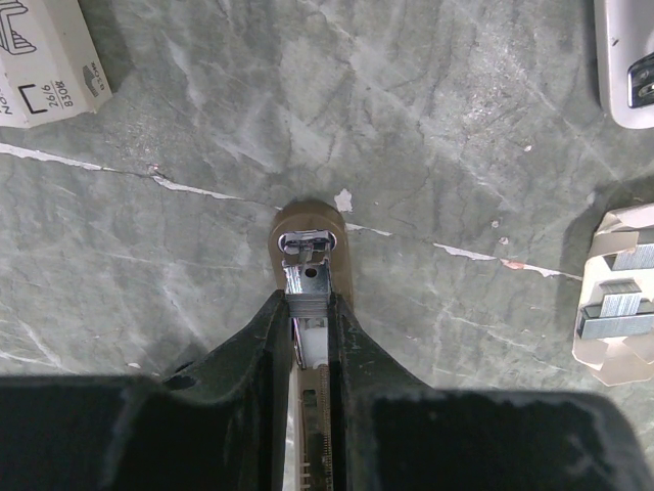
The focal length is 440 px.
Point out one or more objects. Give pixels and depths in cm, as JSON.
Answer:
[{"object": "white staple box", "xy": [20, 56], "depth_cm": 10.2}, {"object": "silver channel", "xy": [310, 283], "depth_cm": 15.6}]

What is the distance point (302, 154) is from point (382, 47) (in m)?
0.04

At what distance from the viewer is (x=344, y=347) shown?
0.311 ft

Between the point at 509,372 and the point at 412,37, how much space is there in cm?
15.8

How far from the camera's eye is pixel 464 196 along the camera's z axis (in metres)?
0.15

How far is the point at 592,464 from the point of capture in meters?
0.03

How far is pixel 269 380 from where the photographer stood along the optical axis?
3.26 inches

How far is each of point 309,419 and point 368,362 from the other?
71mm

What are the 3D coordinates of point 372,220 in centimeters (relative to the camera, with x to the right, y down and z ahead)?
(1.6, -0.9, 15.4)

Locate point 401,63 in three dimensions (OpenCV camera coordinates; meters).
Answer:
(0.021, -0.051, 0.123)

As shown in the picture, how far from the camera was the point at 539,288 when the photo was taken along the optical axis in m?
0.17

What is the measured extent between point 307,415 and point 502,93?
0.387 feet

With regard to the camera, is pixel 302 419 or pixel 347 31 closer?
pixel 347 31

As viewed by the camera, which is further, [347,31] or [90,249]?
[90,249]

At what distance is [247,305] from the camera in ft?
0.59

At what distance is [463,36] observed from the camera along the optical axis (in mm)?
118

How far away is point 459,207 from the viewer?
15.1cm

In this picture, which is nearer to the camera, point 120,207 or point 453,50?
point 453,50
